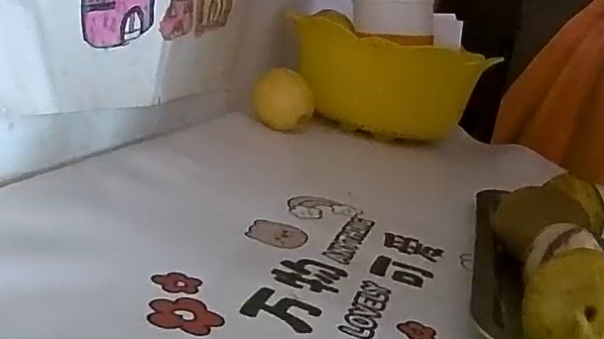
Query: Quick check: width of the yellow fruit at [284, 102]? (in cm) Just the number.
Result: 5.4
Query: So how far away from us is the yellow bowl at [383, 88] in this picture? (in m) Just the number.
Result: 0.637
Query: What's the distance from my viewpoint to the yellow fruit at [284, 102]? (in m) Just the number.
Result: 0.623
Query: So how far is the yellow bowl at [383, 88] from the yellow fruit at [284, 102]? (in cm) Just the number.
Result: 9.6
